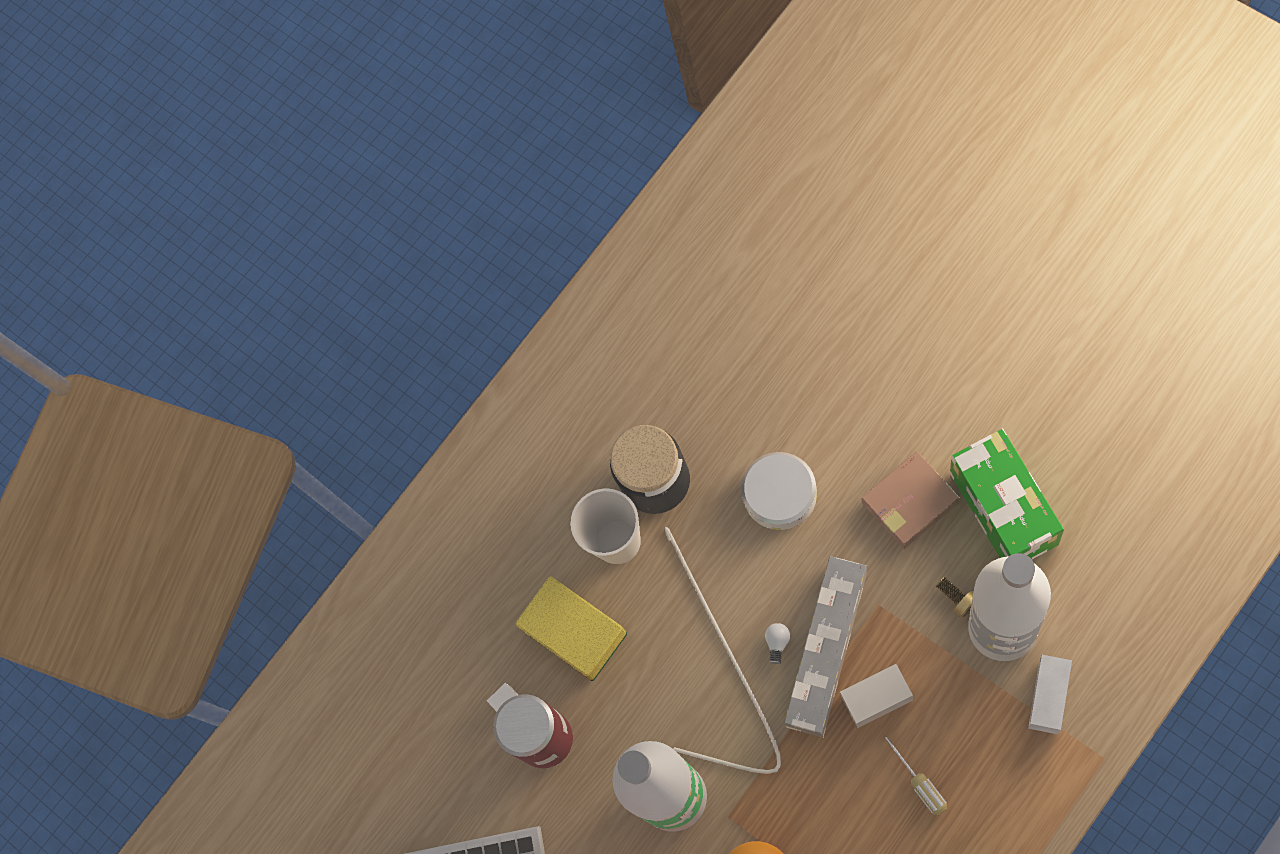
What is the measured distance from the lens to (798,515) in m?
2.02

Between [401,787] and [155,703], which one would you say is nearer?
[401,787]

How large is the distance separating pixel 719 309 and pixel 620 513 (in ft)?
0.92

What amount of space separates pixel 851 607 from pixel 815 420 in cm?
23.5

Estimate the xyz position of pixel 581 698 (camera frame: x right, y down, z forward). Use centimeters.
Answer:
(-6.6, 30.7, 202.7)

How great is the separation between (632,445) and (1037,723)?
1.740 ft

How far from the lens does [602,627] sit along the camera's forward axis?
2007 millimetres

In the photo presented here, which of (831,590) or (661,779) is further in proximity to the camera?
(831,590)

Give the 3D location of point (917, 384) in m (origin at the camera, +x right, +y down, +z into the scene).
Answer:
(0.322, -0.049, 2.078)

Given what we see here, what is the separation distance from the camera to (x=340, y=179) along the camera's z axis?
3318 millimetres

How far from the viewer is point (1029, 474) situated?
195.0cm

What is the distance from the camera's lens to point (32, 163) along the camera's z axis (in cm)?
342.2

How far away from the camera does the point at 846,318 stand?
2.11 m

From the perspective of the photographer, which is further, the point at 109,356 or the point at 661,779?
the point at 109,356

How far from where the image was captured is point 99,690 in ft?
8.56

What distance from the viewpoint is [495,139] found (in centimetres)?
329.6

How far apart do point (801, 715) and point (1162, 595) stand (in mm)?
419
